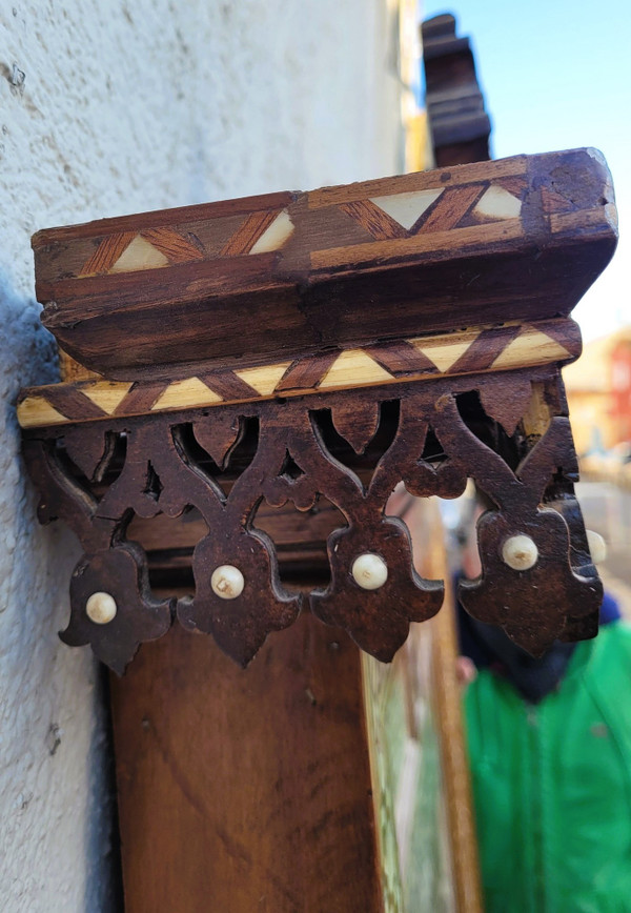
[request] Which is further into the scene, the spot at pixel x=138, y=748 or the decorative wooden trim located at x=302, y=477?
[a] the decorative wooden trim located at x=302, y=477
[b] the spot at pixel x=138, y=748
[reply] b
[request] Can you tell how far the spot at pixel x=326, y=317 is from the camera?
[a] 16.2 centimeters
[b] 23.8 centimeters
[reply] a
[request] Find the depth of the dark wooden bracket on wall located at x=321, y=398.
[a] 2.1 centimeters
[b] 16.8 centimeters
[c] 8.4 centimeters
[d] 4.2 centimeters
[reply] b
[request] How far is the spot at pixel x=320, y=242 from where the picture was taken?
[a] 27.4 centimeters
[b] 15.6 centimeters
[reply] b
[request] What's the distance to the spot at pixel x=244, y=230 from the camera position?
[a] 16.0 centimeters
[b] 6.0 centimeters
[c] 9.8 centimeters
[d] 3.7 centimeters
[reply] a
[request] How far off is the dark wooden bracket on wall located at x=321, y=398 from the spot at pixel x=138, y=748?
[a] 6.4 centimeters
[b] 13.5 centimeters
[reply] b
